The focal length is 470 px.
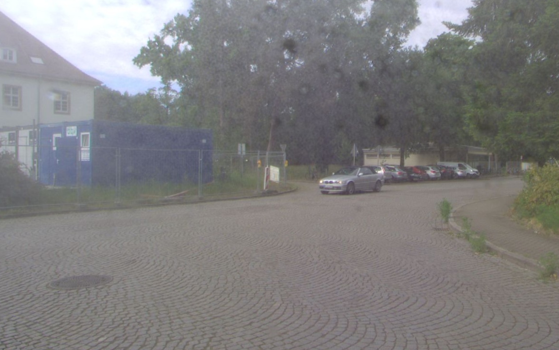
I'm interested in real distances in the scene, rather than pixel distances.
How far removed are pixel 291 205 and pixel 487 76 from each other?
8812 mm

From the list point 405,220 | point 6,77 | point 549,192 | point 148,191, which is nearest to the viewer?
point 549,192

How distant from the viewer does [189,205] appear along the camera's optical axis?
17.7 m

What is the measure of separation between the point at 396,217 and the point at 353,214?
52.9 inches

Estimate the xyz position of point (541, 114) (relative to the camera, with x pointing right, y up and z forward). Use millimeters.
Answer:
(8476, 1883, 14163)

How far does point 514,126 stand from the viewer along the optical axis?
14868 mm

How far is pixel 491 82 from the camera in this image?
62.1ft

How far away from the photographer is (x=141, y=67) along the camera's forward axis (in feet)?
240

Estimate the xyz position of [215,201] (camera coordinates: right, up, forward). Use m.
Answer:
(-2.56, -1.03, 19.98)

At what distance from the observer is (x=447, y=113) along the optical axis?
58.6 m

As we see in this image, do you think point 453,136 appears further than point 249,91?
Yes

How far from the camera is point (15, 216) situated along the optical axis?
49.4 ft

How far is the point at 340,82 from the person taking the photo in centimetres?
3897

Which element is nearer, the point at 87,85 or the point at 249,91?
the point at 249,91

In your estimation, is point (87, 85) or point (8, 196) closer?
point (8, 196)

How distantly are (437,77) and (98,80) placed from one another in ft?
121

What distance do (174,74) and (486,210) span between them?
63038 millimetres

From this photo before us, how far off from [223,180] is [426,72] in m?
43.2

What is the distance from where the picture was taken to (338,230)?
11.0 meters

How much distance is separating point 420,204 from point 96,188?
13017 millimetres

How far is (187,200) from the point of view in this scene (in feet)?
64.4

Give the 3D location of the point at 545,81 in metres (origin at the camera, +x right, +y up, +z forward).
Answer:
(8.79, 2.97, 14.45)

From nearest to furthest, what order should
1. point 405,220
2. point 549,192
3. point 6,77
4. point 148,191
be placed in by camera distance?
point 549,192 → point 405,220 → point 148,191 → point 6,77
